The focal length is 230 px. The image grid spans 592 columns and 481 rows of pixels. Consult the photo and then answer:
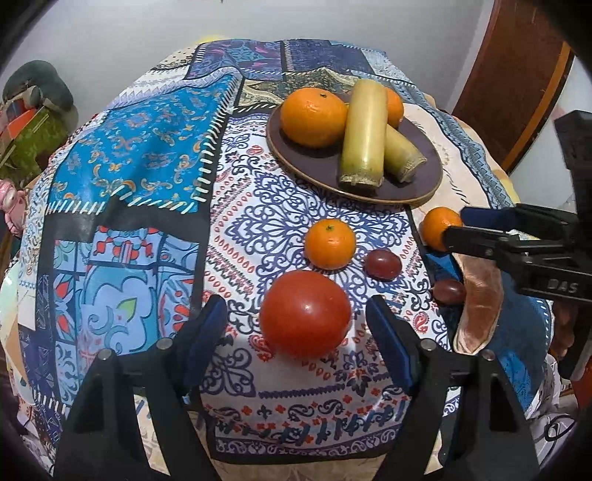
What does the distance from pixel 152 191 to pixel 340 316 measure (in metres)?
0.18

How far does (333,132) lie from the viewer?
7.31 inches

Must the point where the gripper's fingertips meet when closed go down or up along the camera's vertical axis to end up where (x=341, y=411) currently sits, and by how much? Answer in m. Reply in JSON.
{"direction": "down", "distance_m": 0.060}

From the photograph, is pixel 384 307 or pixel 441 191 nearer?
pixel 384 307

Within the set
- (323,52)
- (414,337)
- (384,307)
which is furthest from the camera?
(323,52)

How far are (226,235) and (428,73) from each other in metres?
2.07

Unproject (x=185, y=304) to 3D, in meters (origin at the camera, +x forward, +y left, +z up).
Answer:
(0.113, 0.062, -0.037)

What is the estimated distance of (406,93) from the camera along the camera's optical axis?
39.1cm

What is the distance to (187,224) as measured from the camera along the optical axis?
0.528 feet

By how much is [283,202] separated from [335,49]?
0.51 meters

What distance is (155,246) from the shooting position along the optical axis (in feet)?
0.43

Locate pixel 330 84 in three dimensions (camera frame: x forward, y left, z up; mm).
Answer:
(332, -60, 270)

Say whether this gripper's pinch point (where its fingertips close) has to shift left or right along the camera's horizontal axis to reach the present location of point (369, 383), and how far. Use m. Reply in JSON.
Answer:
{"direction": "right", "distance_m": 0.042}

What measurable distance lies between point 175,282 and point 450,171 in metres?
0.32

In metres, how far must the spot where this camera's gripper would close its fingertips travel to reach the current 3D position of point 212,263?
0.06

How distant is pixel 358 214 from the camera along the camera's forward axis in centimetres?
17.9

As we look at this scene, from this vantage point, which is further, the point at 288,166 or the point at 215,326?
the point at 288,166

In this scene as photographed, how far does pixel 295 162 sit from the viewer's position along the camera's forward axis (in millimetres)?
184

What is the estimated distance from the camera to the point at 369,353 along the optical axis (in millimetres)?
120

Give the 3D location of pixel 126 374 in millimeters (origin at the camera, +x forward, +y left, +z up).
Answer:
(53, 60, -48)

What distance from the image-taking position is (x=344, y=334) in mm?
105

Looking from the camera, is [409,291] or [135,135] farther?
[135,135]

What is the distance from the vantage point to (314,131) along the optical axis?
0.602 feet

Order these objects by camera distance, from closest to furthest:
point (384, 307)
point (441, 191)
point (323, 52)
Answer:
point (384, 307) < point (441, 191) < point (323, 52)

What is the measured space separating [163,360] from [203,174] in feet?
0.53

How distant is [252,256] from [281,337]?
6.7 centimetres

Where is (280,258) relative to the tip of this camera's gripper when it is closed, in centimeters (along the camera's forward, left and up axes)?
(2.0, 1.1, 2.1)
